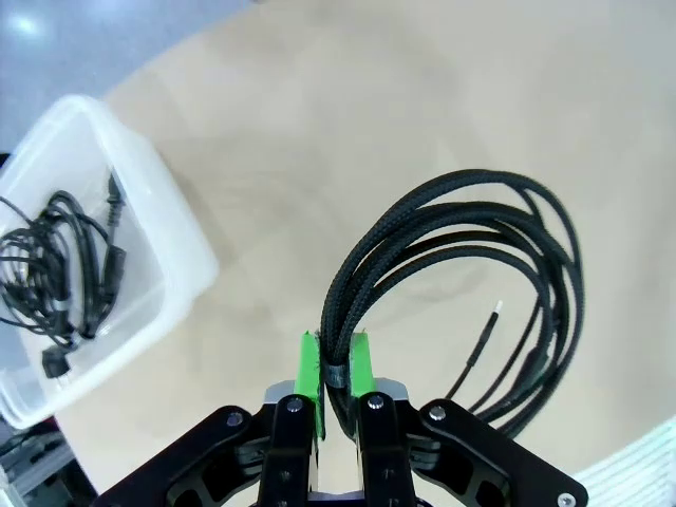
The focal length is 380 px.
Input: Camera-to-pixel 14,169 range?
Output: Roughly 10.2 inches
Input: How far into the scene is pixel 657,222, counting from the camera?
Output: Roughly 11.6 inches
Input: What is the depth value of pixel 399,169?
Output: Roughly 12.8 inches
